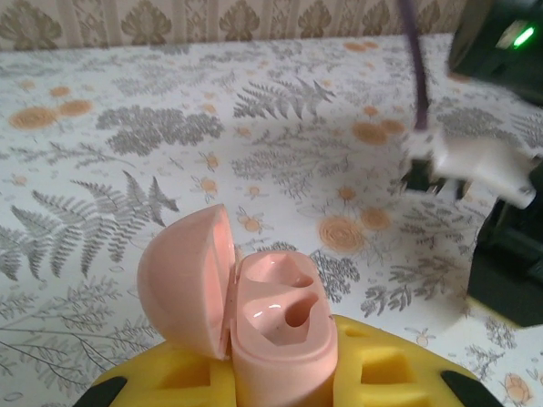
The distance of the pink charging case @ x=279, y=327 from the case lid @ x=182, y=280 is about 2.4 cm.
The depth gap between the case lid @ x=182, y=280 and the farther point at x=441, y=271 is 23.2 cm.
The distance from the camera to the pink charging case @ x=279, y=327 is 7.5 cm.
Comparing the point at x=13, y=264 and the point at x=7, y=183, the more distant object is the point at x=7, y=183.
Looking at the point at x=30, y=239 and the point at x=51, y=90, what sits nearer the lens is the point at x=30, y=239.
